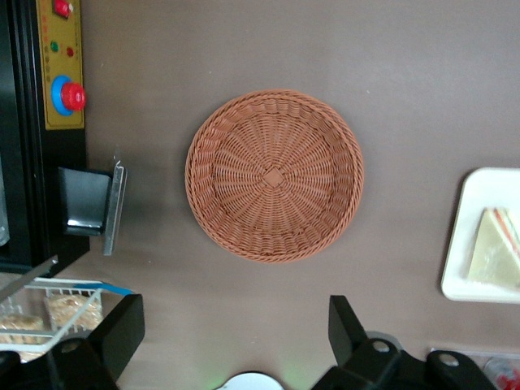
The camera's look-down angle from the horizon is 74 deg.
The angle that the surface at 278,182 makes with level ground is 3 deg.
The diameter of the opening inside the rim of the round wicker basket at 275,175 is 11 in.
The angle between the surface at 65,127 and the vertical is 2 deg.
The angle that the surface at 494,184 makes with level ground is 1 deg.
